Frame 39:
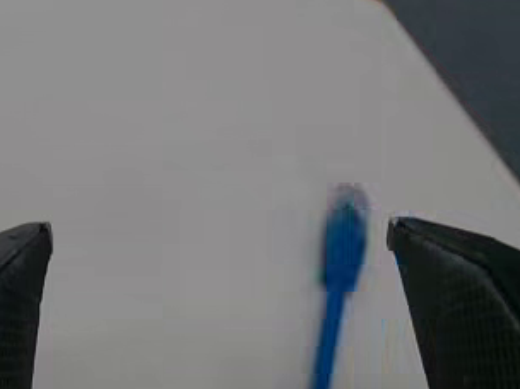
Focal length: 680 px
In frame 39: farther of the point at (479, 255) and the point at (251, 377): the point at (251, 377)
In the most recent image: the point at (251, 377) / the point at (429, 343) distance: 8.8 cm
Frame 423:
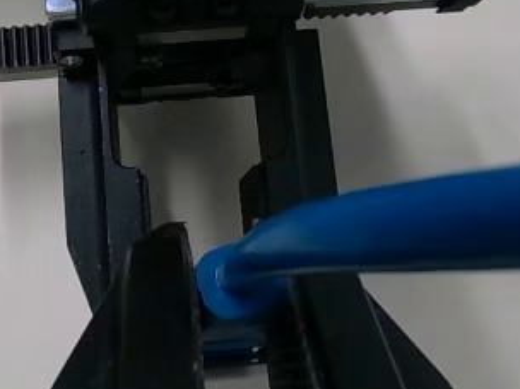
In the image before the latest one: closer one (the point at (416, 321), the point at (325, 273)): the point at (416, 321)
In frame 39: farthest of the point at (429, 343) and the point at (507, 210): the point at (507, 210)
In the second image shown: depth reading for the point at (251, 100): 17.3 cm
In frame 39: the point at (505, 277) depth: 8.0 cm
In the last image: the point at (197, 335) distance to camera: 7.1 cm
